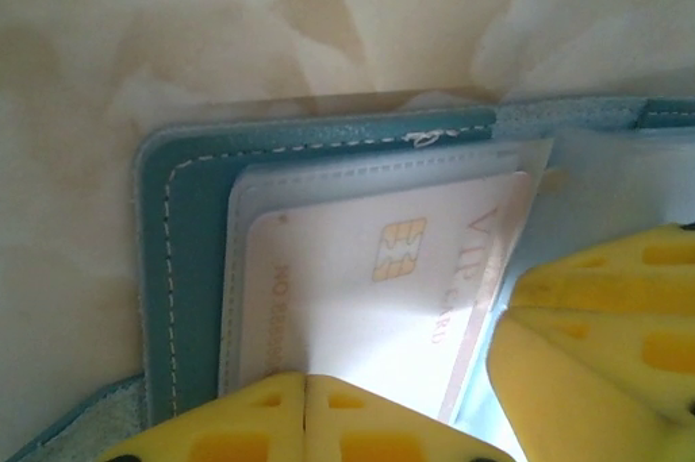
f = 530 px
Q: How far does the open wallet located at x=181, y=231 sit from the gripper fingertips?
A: 42 mm
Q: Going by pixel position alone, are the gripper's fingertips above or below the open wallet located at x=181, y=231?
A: below
